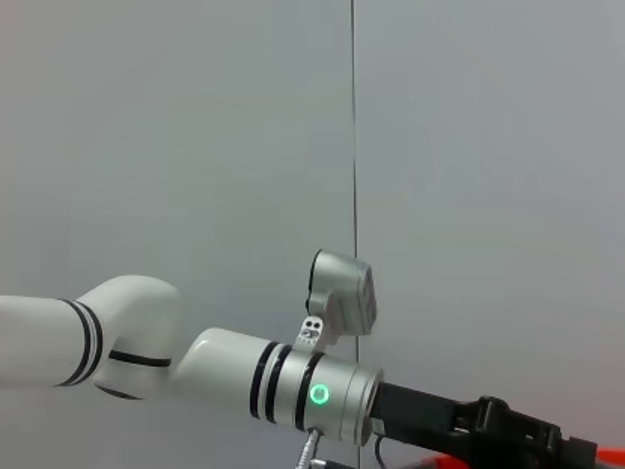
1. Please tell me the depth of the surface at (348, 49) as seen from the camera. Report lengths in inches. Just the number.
32.3
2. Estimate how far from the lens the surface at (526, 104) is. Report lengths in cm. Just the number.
82.4
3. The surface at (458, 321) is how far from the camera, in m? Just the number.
0.800
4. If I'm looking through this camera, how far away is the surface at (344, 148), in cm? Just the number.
81.1
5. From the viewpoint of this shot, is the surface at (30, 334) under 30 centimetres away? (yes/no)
No.
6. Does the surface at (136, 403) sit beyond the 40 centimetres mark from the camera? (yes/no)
Yes.
